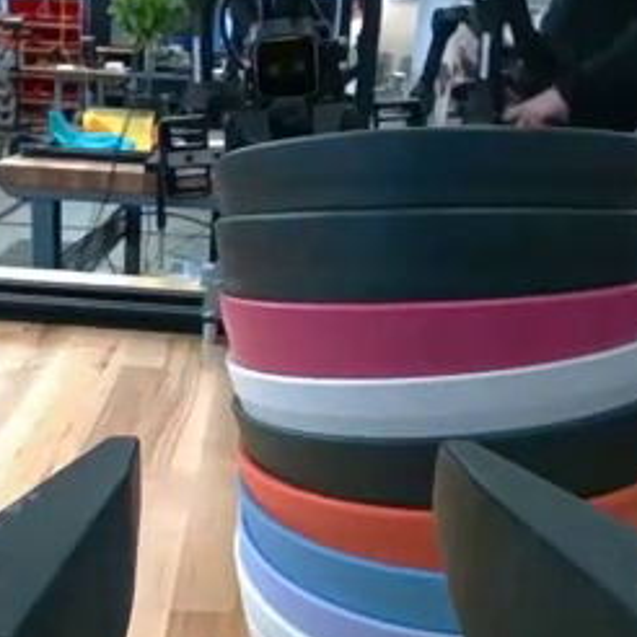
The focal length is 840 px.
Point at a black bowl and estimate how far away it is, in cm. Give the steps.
Pixel: (402, 169)
Edges: (446, 130), (446, 205)
Size in pixels = 205 − 130 = 75 px
Actual size ≈ 1.9 cm
Depth = focal length × actual size / size in pixels = 840 × 1.9 / 75 = 21.3 cm
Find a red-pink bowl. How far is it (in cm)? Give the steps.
Pixel: (459, 337)
Edges: (448, 302), (452, 375)
Size in pixels = √((452 − 448)² + (375 − 302)²) = 73 px
Actual size ≈ 1.9 cm
Depth = focal length × actual size / size in pixels = 840 × 1.9 / 73 = 21.9 cm
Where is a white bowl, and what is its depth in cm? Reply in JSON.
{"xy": [459, 405], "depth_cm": 21.8}
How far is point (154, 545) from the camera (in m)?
0.442
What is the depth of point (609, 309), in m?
0.217
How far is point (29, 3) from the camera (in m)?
5.478
